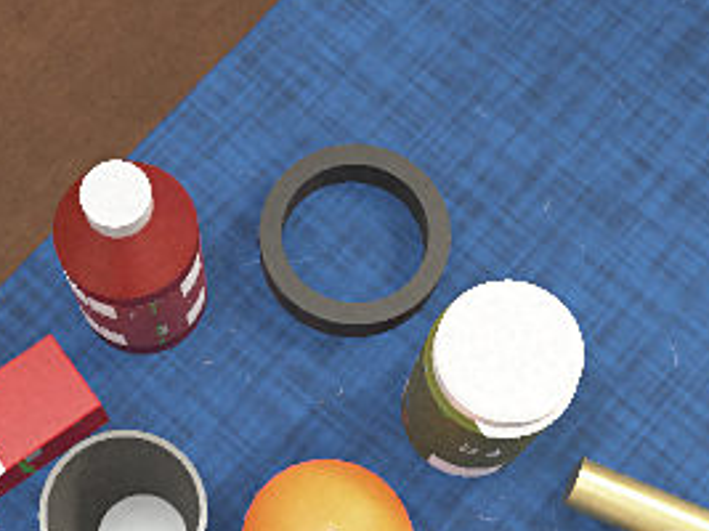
The camera sees the cup @ (123, 513) at a depth of 0.635 m.
distance from the cup @ (123, 513) to the spot at pixel (452, 219) is roughly 0.235 m
The spot at pixel (65, 391) has a depth from the camera of 0.620 m.
Measured from the camera, the closer of the spot at pixel (463, 311) and the spot at pixel (702, 309) is the spot at pixel (463, 311).
Of the spot at pixel (452, 219) and the spot at pixel (282, 524), the one in front from the camera's view is the spot at pixel (282, 524).
The distance of the spot at pixel (702, 309) from the spot at pixel (463, 311) is about 0.194 m.
As far as I can tell, the spot at pixel (112, 434) is 0.555 m from the camera.
The spot at pixel (500, 370) has a depth from the camera of 0.550 m.
